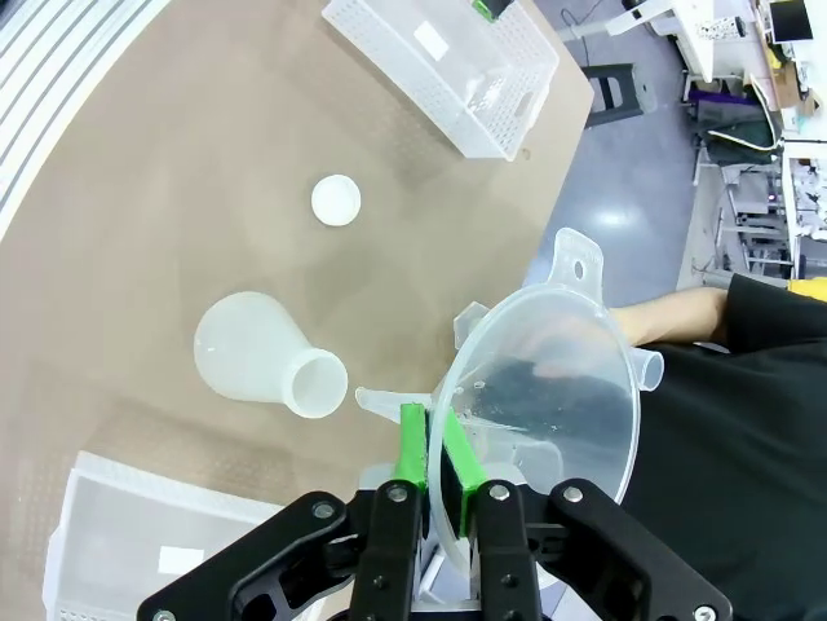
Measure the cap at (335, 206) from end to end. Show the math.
Physical size ≈ 5.5 cm
Edges: (335, 175), (335, 227)
Size in pixels = 227 - 175 = 52 px
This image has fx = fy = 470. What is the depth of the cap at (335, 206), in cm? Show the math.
Depth = focal length × physical size / size in pixels = 470 × 5.5 / 52 = 49.7 cm
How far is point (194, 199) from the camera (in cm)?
39.0
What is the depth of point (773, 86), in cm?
255.3
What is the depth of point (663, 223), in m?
3.03
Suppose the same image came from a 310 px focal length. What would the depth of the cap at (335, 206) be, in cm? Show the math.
Depth = focal length × physical size / size in pixels = 310 × 5.5 / 52 = 32.8 cm
